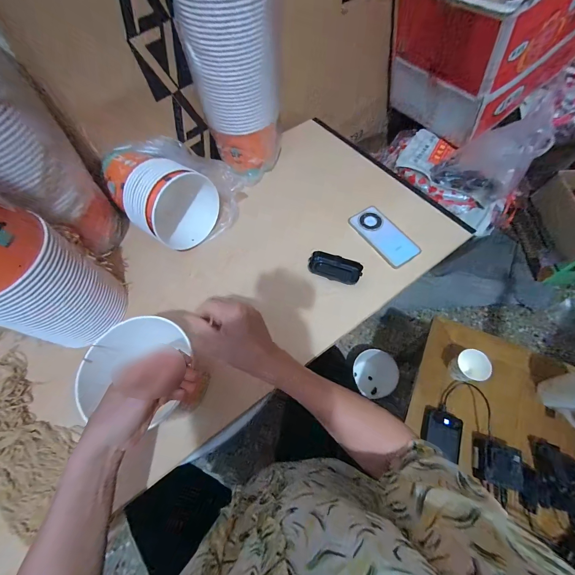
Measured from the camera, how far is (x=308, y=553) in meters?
0.231

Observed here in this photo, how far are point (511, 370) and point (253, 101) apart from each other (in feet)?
2.873

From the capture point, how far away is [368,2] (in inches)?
32.39

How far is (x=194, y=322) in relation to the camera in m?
0.350

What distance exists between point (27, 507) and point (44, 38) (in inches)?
32.21

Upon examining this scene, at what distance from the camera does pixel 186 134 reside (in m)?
0.723

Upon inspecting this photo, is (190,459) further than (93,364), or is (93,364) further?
(190,459)

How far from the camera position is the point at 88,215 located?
556mm

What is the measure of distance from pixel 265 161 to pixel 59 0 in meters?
0.499

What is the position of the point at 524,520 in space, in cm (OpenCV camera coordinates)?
(47.5, 46.6, 55.6)

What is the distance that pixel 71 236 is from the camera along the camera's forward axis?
468 millimetres

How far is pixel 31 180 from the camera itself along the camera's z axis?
454 mm

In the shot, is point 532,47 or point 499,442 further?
point 532,47

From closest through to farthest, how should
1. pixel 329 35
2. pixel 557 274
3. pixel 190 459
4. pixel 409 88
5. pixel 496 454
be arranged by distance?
1. pixel 190 459
2. pixel 496 454
3. pixel 329 35
4. pixel 409 88
5. pixel 557 274

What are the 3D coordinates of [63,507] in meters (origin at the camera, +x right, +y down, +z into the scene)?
(-0.237, 0.233, 0.295)

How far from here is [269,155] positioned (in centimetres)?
73.7

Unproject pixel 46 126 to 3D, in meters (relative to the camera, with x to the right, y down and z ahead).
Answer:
(-0.421, -0.281, 0.486)

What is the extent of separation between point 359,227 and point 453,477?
0.500 m

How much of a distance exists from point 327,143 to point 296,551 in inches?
42.46

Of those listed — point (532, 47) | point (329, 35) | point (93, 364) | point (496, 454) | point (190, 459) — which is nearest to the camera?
point (93, 364)

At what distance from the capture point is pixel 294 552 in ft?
0.773

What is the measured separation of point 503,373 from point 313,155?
0.878m

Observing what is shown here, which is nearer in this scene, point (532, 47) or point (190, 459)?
point (190, 459)
